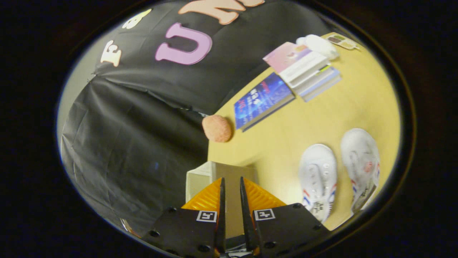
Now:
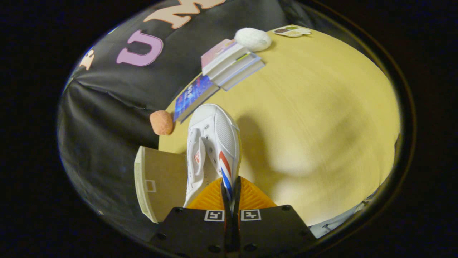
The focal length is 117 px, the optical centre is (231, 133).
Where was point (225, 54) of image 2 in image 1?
[305, 62]
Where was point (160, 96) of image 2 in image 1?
[209, 98]
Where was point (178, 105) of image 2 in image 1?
[239, 110]
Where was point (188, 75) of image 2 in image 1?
[240, 77]
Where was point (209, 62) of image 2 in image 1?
[285, 67]
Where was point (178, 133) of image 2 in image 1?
[240, 143]
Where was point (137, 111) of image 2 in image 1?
[183, 113]
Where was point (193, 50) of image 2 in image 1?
[246, 50]
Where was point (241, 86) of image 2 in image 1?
[322, 98]
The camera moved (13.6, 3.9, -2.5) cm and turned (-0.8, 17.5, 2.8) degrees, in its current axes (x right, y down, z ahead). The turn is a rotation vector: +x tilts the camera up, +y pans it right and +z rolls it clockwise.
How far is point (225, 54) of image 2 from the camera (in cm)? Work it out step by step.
Match in image 1: (305, 62)
Lens distortion: too large to triangulate
Depth ~ 29.0 cm
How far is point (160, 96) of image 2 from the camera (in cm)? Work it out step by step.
Match in image 1: (209, 98)
Lens distortion: too large to triangulate
Depth ~ 71.3 cm
